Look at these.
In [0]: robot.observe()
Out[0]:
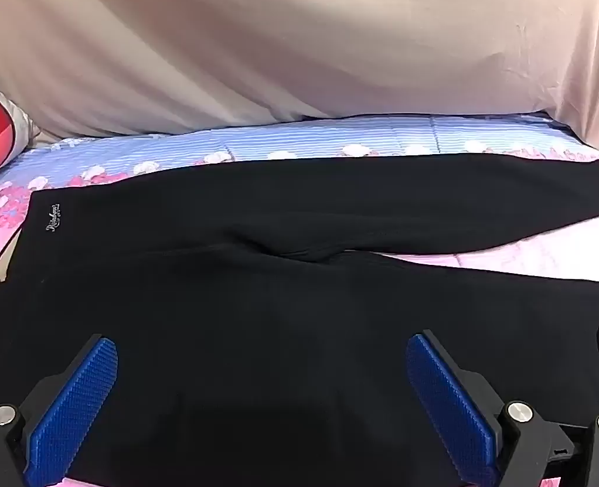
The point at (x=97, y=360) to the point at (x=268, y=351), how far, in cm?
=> about 16.9 cm
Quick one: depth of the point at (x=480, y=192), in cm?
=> about 39.2 cm
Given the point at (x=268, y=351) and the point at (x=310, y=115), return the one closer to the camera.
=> the point at (x=268, y=351)
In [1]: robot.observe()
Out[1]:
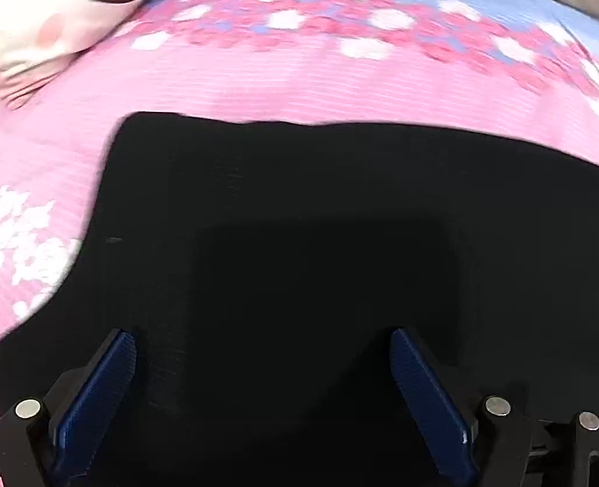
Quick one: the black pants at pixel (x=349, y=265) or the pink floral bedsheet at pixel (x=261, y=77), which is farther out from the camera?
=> the pink floral bedsheet
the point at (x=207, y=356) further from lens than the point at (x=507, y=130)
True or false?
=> false
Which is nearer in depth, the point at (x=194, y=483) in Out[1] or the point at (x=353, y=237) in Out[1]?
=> the point at (x=194, y=483) in Out[1]
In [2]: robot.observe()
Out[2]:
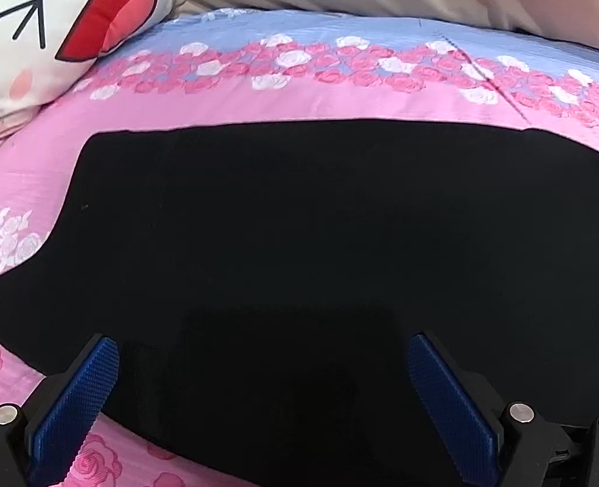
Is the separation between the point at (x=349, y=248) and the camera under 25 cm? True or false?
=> true
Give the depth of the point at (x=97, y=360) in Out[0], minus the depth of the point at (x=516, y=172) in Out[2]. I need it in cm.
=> -9.1 cm
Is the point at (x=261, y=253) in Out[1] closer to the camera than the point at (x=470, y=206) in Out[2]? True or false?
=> true
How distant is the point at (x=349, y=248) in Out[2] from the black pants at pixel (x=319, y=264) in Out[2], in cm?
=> about 1.6 cm
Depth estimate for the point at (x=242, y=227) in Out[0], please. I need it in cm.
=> about 30.7 cm
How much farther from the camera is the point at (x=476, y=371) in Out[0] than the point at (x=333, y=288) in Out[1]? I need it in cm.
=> 11.2 cm
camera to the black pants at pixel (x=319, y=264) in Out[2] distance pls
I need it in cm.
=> about 16.3 cm
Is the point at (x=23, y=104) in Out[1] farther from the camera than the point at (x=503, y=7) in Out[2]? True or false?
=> false
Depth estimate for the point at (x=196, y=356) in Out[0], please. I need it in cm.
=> about 24.8 cm
